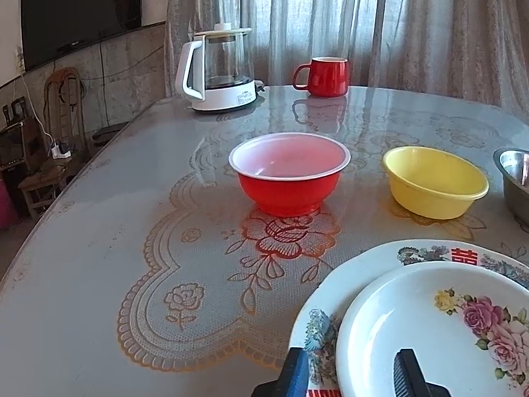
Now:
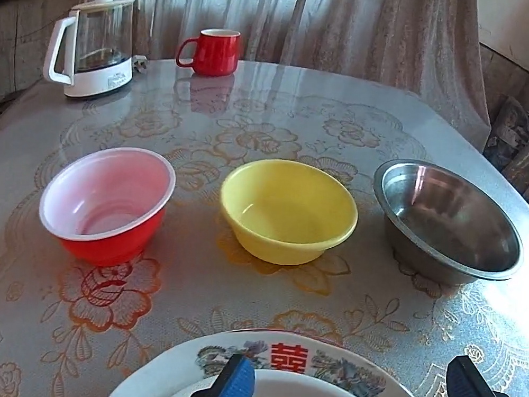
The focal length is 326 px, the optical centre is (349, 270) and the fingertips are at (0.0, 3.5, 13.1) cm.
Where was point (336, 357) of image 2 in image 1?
[498, 259]
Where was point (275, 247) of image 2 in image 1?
[435, 197]
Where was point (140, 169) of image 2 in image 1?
[311, 146]
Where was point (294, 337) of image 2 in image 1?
[466, 245]
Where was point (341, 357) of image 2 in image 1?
[501, 259]
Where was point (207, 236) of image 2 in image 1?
[369, 201]
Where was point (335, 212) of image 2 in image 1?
[471, 179]
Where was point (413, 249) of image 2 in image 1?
out of view
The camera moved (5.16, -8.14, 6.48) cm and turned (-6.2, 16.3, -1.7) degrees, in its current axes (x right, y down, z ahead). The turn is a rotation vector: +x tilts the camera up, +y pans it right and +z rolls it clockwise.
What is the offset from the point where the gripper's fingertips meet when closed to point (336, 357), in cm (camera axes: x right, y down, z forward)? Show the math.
In image 1: (498, 259)
Lens distortion: large, but it mostly cancels out here
Without the rotation = (498, 259) rotated by (6.2, -16.3, 1.7) degrees = (398, 228)
Shift in y = 228 - 357 = -129 px
Pixels from centre = 228 - 270 = -42 px
Depth = (focal length × move down - pixels from centre × move ahead) / shift = (326 × (-8.14) - (-42) × 6.48) / (-129) = (-2653.64 - (-272.16)) / (-129) = -2381.48 / (-129) = 18.5 cm
Right of the camera = (x - centre x) × depth / focal length = (336 - 349) × 18.5 / 326 = -0.7 cm
Down from the camera = (y - centre y) × depth / focal length = (357 - 270) × 18.5 / 326 = 4.9 cm
From the fingertips = (right, down, depth) - fingertips = (-0.7, 4.9, 18.5) - (0.0, 3.5, 13.1) = (-0.7, 1.4, 5.4) cm
Is that point where the fingertips would close? no
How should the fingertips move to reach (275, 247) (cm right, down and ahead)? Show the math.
In image 1: (435, 197)
Lens distortion: small
Without the rotation = (435, 197) rotated by (6.2, -16.3, 1.7) degrees = (344, 163)
Shift in y = 163 - 247 = -84 px
Pixels from centre = 163 - 270 = -107 px
Depth = (focal length × move down - pixels from centre × move ahead) / shift = (326 × (-8.14) - (-107) × 6.48) / (-84) = (-2653.64 - (-693.36)) / (-84) = -1960.28 / (-84) = 23.3 cm
Right of the camera = (x - centre x) × depth / focal length = (275 - 349) × 23.3 / 326 = -5.3 cm
Down from the camera = (y - centre y) × depth / focal length = (247 - 270) × 23.3 / 326 = -1.6 cm
From the fingertips = (right, down, depth) - fingertips = (-5.3, -1.6, 23.3) - (0.0, 3.5, 13.1) = (-5.3, -5.1, 10.2) cm
Is that point where the fingertips would close? no
